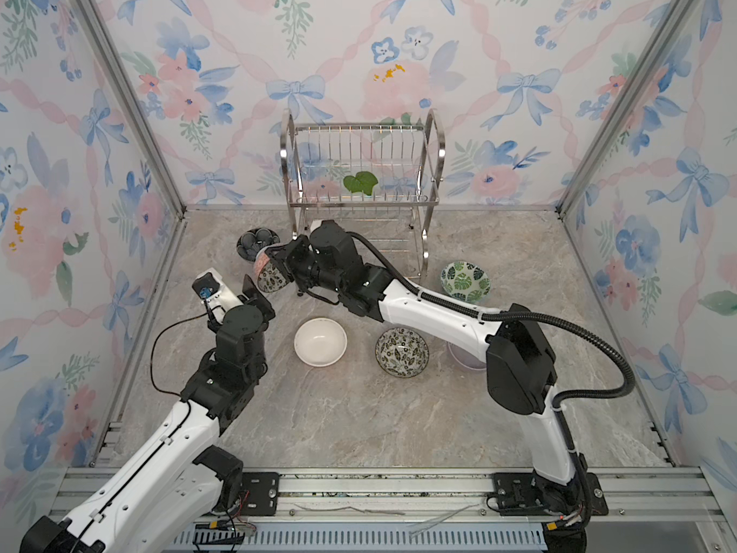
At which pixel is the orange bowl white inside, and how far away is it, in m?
(320, 341), 0.931 m
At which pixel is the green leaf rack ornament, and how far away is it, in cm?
(363, 180), 90.3 cm
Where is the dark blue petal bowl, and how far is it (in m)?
(255, 238), 1.108 m
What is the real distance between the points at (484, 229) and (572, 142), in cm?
32.3
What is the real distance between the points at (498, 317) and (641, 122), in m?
0.75
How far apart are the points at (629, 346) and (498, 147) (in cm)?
59.9
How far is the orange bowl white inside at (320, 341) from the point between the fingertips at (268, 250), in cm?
26.2
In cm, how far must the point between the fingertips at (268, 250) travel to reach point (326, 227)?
19.7
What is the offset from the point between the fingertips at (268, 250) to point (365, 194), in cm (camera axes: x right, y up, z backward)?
19.9, 12.1, -6.7
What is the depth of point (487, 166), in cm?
115.5
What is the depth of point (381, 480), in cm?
78.6
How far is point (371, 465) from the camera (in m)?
0.79
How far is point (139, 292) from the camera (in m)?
1.06
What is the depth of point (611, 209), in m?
1.05
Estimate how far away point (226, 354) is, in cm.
57.1
